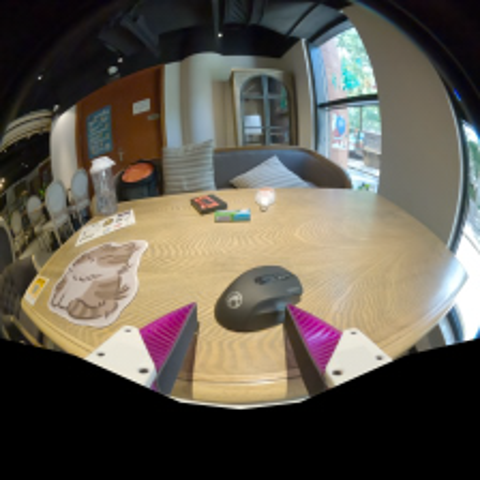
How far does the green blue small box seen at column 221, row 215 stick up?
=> 1.7 centimetres
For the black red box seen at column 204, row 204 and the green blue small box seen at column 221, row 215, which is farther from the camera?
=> The black red box
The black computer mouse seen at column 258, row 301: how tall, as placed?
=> 3.8 centimetres
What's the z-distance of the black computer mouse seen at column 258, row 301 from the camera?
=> 18.9 centimetres
